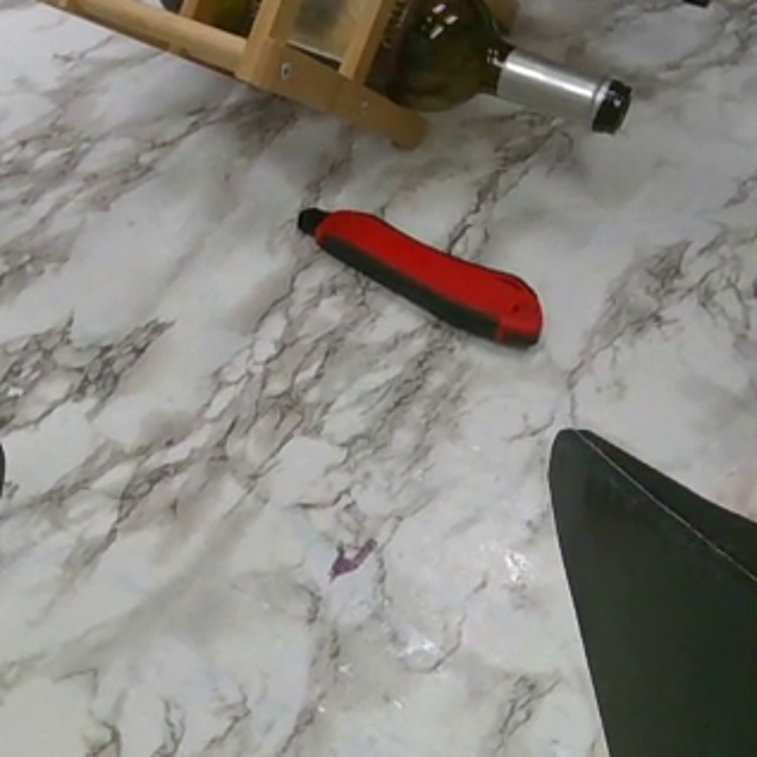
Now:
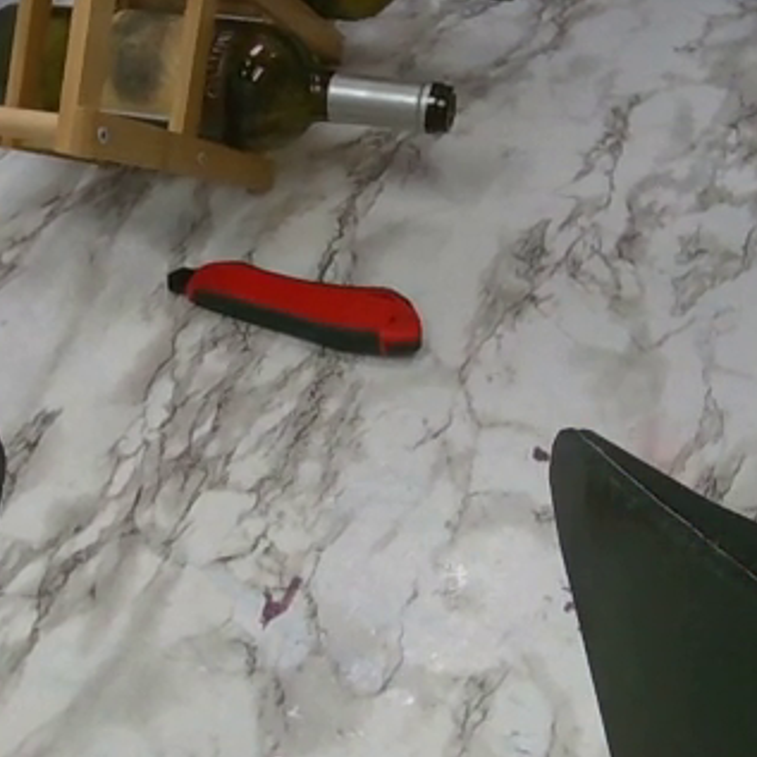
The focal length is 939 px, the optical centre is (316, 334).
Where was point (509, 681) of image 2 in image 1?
[559, 690]
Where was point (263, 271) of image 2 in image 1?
[395, 229]
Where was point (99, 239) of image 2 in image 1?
[237, 160]
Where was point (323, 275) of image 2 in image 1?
[452, 247]
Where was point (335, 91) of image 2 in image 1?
[511, 68]
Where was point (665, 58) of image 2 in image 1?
out of view
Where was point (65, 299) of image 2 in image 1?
[195, 213]
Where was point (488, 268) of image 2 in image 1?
[618, 277]
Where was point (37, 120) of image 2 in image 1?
[221, 40]
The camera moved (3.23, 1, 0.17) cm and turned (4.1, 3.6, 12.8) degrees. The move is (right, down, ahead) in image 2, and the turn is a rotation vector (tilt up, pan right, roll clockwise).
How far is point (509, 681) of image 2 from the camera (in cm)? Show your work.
In image 1: (559, 690)
Lens distortion: small
With the camera's turn undone = (559, 690) rotated by (-4.1, -3.6, -12.8) degrees = (584, 704)
Shift in x = 584 - 509 = 75 px
Pixels from centre = 584 - 316 = 268 px
Depth = (focal length · move right - pixels from centre · move ahead) / shift = (939 · 3.23 - 268 · 0.17) / 75 = (3032.97 - 45.56) / 75 = 2987.41 / 75 = 39.8 cm
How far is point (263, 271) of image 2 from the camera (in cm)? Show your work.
In image 1: (395, 229)
Lens distortion: small
With the camera's turn undone = (395, 229) rotated by (-4.1, -3.6, -12.8) degrees = (318, 288)
Shift in x = 318 - 263 = 55 px
Pixels from centre = 318 - 316 = 2 px
Depth = (focal length · move right - pixels from centre · move ahead) / shift = (939 · 3.23 - 2 · 0.17) / 55 = (3032.97 - 0.34) / 55 = 3032.63 / 55 = 55.1 cm
